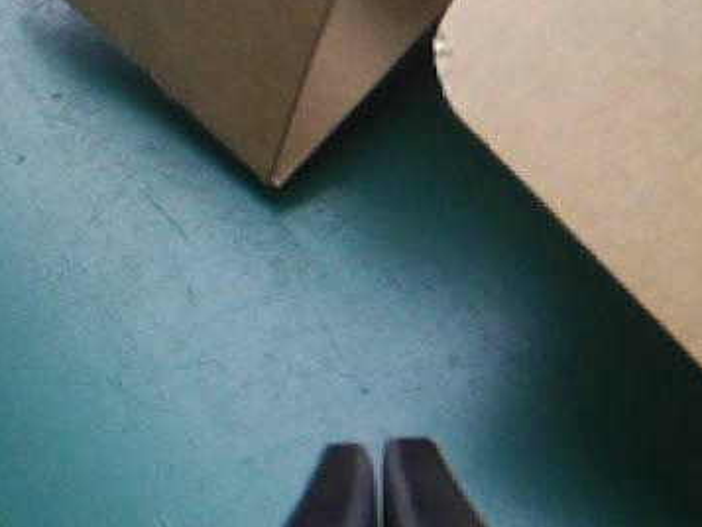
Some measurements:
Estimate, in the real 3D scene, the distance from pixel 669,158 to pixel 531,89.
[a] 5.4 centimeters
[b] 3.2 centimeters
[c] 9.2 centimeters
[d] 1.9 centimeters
b

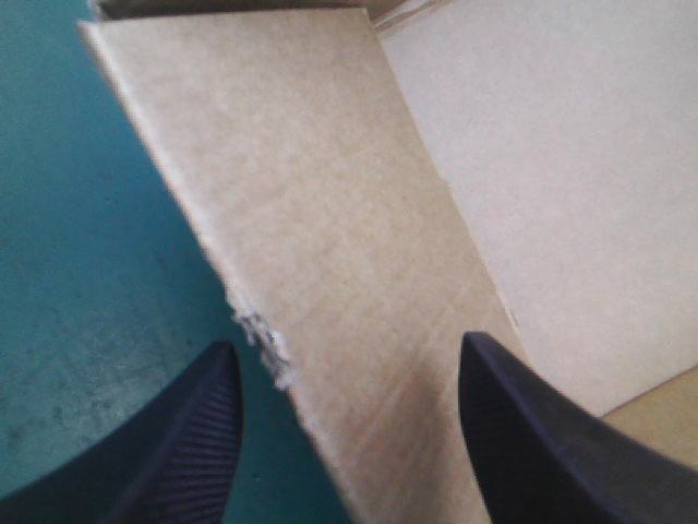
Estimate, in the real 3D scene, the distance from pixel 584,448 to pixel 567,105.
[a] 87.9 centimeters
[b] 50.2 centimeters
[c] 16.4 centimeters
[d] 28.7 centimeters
c

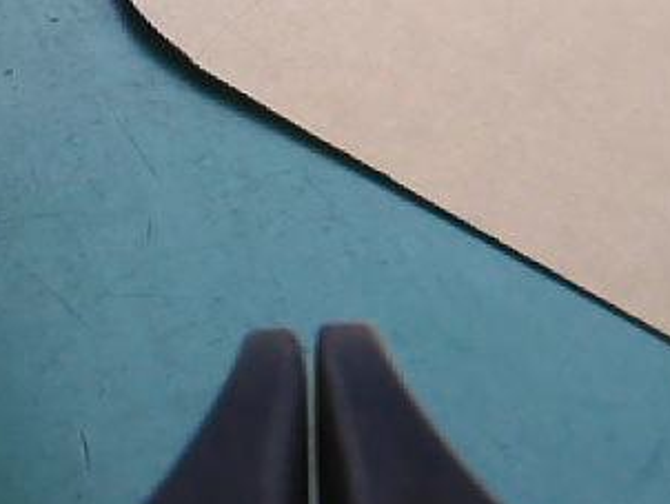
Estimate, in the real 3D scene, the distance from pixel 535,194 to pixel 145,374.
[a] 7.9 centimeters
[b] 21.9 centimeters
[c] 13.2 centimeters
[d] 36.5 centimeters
c

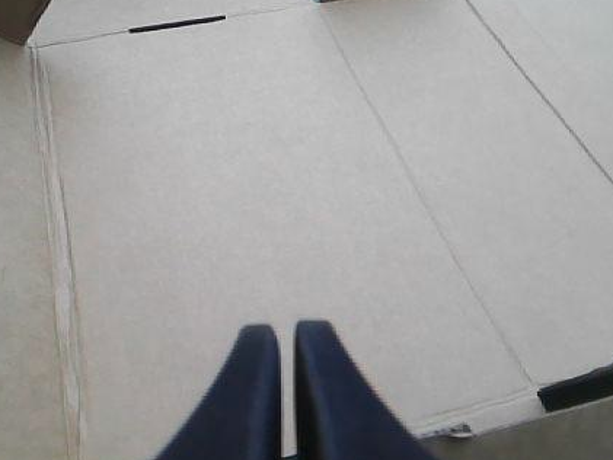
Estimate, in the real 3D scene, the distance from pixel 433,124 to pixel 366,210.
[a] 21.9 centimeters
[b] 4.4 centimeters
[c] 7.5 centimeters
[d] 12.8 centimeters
c

